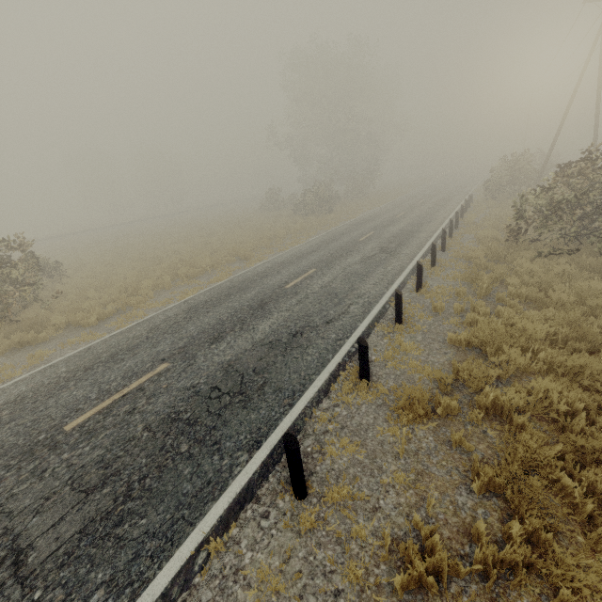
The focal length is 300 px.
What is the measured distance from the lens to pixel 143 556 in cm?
356

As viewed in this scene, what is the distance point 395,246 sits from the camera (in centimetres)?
1484

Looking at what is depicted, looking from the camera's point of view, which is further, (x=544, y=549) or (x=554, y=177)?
(x=554, y=177)

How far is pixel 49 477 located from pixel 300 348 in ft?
16.2

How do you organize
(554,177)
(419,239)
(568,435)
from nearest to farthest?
(568,435), (554,177), (419,239)

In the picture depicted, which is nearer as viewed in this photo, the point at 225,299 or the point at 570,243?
the point at 225,299

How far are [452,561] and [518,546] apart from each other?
96 centimetres

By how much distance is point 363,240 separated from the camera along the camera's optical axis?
16.8 m

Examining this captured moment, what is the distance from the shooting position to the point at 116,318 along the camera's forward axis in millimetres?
11250

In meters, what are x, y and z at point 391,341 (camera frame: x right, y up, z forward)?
(2.26, -1.02, 7.48)

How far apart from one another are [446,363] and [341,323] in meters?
2.80

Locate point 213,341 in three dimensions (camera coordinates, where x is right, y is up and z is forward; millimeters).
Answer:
(-2312, -1087, 8000)

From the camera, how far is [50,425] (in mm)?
5734

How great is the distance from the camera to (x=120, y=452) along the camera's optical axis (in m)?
4.93

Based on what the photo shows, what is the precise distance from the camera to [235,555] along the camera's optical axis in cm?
359

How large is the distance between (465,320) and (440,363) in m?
1.83

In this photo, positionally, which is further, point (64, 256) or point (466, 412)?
point (64, 256)

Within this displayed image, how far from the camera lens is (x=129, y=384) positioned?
6.67 metres

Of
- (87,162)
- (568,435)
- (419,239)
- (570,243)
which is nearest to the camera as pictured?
(568,435)

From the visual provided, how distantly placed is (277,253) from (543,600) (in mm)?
16069

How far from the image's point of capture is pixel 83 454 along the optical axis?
4980 mm

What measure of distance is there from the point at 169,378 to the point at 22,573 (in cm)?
352

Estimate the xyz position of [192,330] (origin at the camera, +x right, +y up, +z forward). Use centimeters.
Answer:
(-318, -87, 882)
